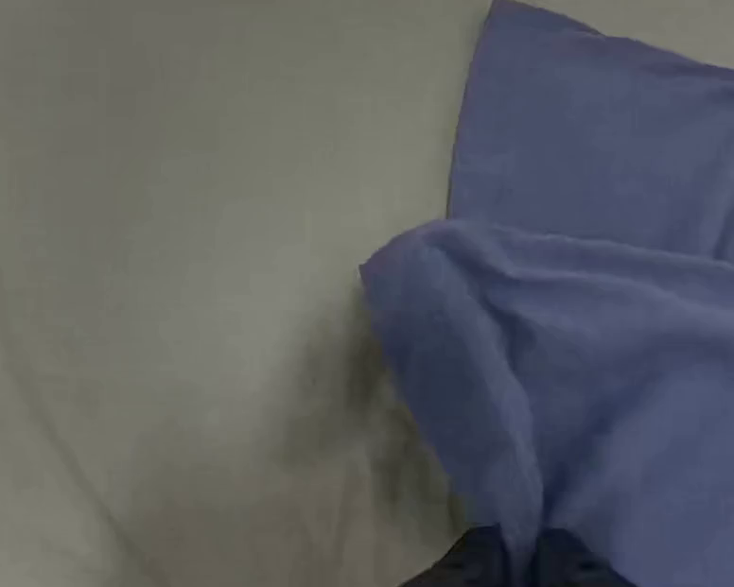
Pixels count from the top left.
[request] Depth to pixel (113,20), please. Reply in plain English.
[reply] Approximately 0.306 meters.
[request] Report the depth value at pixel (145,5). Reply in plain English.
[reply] 0.319 meters, roughly.
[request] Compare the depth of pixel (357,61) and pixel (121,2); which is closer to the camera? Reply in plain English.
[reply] Pixel (357,61), by the look of it.
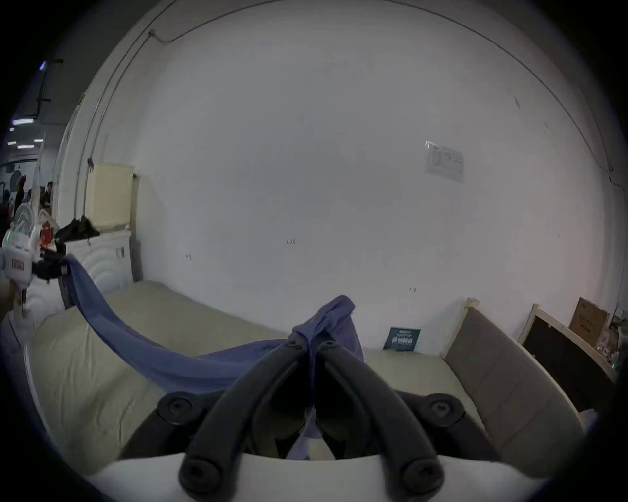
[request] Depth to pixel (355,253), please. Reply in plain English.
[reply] Approximately 0.807 meters.
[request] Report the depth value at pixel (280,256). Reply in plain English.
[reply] 0.860 meters, roughly.
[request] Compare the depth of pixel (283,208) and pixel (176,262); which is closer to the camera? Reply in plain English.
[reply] Pixel (283,208), by the look of it.
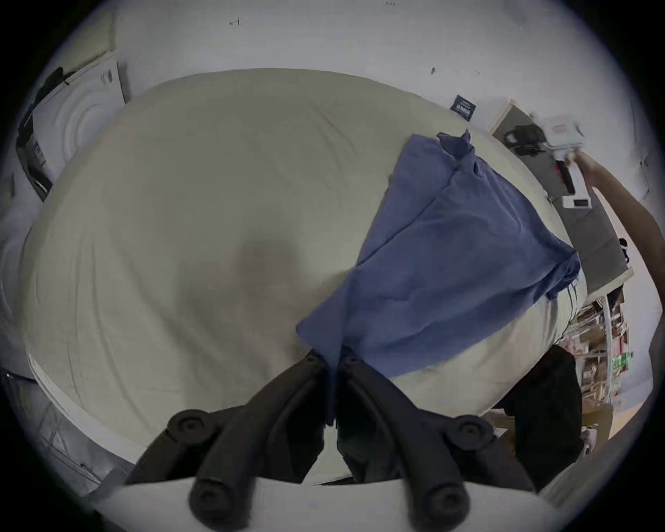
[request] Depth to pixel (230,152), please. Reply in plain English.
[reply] Approximately 0.204 meters.
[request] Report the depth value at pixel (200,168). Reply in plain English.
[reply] 0.184 meters, roughly.
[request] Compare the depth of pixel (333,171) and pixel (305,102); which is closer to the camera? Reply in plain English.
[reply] Pixel (333,171), by the look of it.
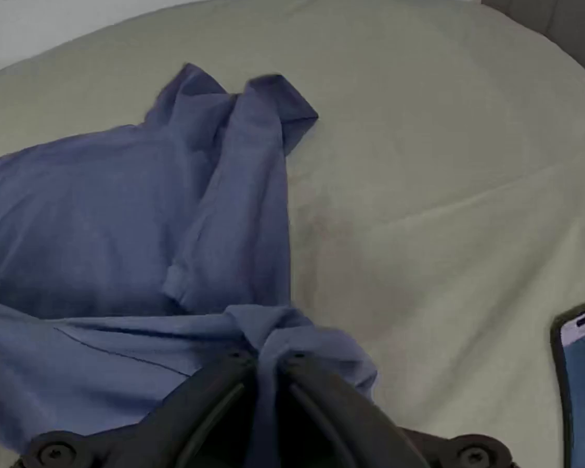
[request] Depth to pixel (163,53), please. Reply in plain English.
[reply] Approximately 0.415 meters.
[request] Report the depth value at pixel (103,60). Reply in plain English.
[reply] 0.441 meters, roughly.
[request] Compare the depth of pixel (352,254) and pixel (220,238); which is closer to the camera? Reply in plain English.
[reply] Pixel (220,238), by the look of it.
